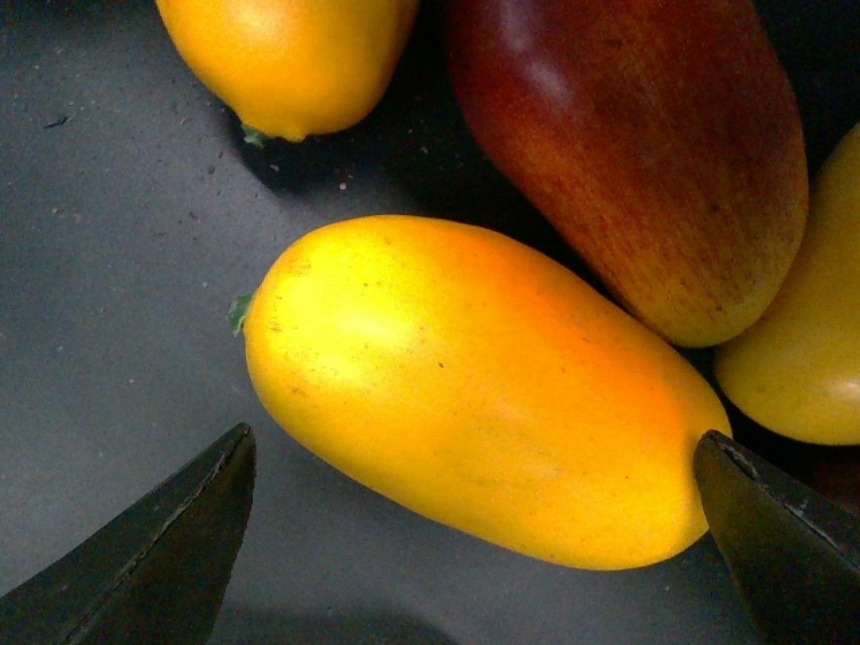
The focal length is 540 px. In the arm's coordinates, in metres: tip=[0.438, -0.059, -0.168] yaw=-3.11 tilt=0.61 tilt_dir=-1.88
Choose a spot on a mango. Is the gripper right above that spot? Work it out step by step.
Mango: at (470, 389)
Going straight down, the gripper lands at: (472, 449)
Offset right in the picture ~ -0.004 m
Offset up in the picture ~ 0.012 m
Picture right, in the arm's axes = (cos(yaw), sin(yaw)) = (cos(-3.11), sin(-3.11)) = (-1.000, -0.032)
Picture up, in the arm's axes = (-sin(yaw), cos(yaw)) = (0.032, -1.000)
Move = offset right * picture right + offset up * picture up = -0.004 * (-1.000, -0.032) + 0.012 * (0.032, -1.000) = (0.004, -0.012) m
New position = tip + move = (0.438, -0.059) + (0.004, -0.012) = (0.442, -0.071) m
Distance to move = sqrt(0.004**2 + (-0.012)**2) = 0.013 m
Lined up (within 0.02 m)? 0.013 < 0.02, so yes
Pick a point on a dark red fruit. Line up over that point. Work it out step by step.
Dark red fruit: at (647, 149)
Going straight down, the gripper lands at: (472, 449)
Offset right in the picture ~ 0.027 m
Offset up in the picture ~ 0.055 m
Picture right, in the arm's axes = (cos(yaw), sin(yaw)) = (cos(-3.11), sin(-3.11)) = (-1.000, -0.032)
Picture up, in the arm's axes = (-sin(yaw), cos(yaw)) = (0.032, -1.000)
Move = offset right * picture right + offset up * picture up = 0.027 * (-1.000, -0.032) + 0.055 * (0.032, -1.000) = (-0.025, -0.056) m
New position = tip + move = (0.438, -0.059) + (-0.025, -0.056) = (0.413, -0.115) m
Distance to move = sqrt((-0.025)**2 + (-0.056)**2) = 0.061 m
Already lined up (within 0.02 m)? 0.061 >= 0.02, so no
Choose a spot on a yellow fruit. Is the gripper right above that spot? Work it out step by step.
Yellow fruit: at (289, 54)
Going straight down, the gripper lands at: (472, 449)
Offset right in the picture ~ -0.036 m
Offset up in the picture ~ 0.070 m
Picture right, in the arm's axes = (cos(yaw), sin(yaw)) = (cos(-3.11), sin(-3.11)) = (-1.000, -0.032)
Picture up, in the arm's axes = (-sin(yaw), cos(yaw)) = (0.032, -1.000)
Move = offset right * picture right + offset up * picture up = -0.036 * (-1.000, -0.032) + 0.070 * (0.032, -1.000) = (0.038, -0.069) m
New position = tip + move = (0.438, -0.059) + (0.038, -0.069) = (0.476, -0.128) m
Distance to move = sqrt(0.038**2 + (-0.069)**2) = 0.079 m
Lined up (within 0.02 m)? 0.079 >= 0.02, so no
